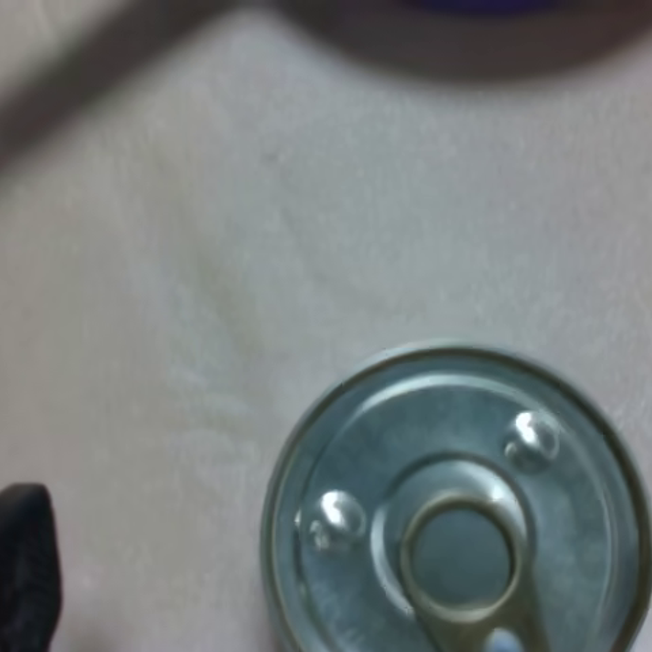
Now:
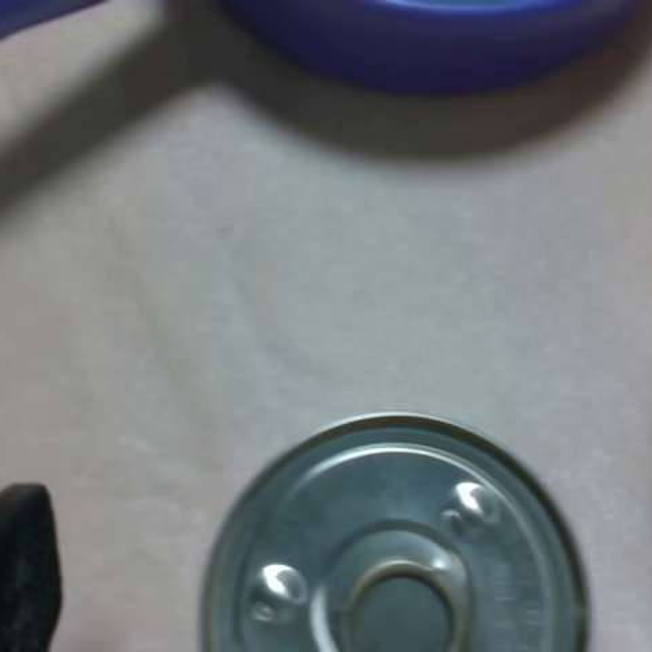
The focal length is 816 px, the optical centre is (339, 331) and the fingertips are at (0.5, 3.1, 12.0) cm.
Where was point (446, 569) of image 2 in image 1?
[506, 501]
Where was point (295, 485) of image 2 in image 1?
[353, 415]
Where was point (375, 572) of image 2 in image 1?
[434, 503]
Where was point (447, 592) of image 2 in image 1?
[507, 525]
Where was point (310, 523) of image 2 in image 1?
[368, 452]
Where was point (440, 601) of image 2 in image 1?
[500, 533]
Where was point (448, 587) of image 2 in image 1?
[508, 519]
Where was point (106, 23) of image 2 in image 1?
out of view
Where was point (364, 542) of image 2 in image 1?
[423, 473]
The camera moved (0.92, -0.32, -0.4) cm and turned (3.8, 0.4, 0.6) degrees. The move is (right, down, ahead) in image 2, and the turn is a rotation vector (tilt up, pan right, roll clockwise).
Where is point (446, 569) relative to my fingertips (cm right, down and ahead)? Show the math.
Match in image 1: (506, 501)
Lens distortion: small
Corrected for the turn = (506, 501) rotated by (-3.8, -0.4, -0.6) degrees = (505, 556)
Disparity in x = 505 - 446 = 59 px
Pixels from centre = 505 - 339 = 166 px
Depth = (focal length * move right - pixels from centre * move ahead) / disparity = (816 * 0.92 - 166 * (-0.4)) / 59 = (750.72 - (-66.4)) / 59 = 817.12 / 59 = 13.8 cm
Right of the camera = (x - centre x) * depth / focal length = (446 - 339) * 13.8 / 816 = 1.8 cm
Down from the camera = (y - centre y) * depth / focal length = (569 - 331) * 13.8 / 816 = 4.0 cm
From the fingertips = (right, down, depth) - fingertips = (1.8, 4.0, 13.8) - (0.5, 3.1, 12.0) = (1.3, 0.9, 1.8) cm
Between the fingers? maybe
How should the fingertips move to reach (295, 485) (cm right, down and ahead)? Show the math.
Match in image 1: (353, 415)
Lens distortion: small
Corrected for the turn = (353, 415) rotated by (-3.8, -0.4, -0.6) degrees = (349, 470)
Disparity in x = 349 - 295 = 54 px
Pixels from centre = 349 - 339 = 10 px
Depth = (focal length * move right - pixels from centre * move ahead) / disparity = (816 * 0.92 - 10 * (-0.4)) / 54 = (750.72 - (-4)) / 54 = 754.72 / 54 = 14.0 cm
Right of the camera = (x - centre x) * depth / focal length = (295 - 339) * 14.0 / 816 = -0.8 cm
Down from the camera = (y - centre y) * depth / focal length = (485 - 331) * 14.0 / 816 = 2.6 cm
From the fingertips = (right, down, depth) - fingertips = (-0.8, 2.6, 14.0) - (0.5, 3.1, 12.0) = (-1.3, -0.5, 2.0) cm
Between the fingers? no
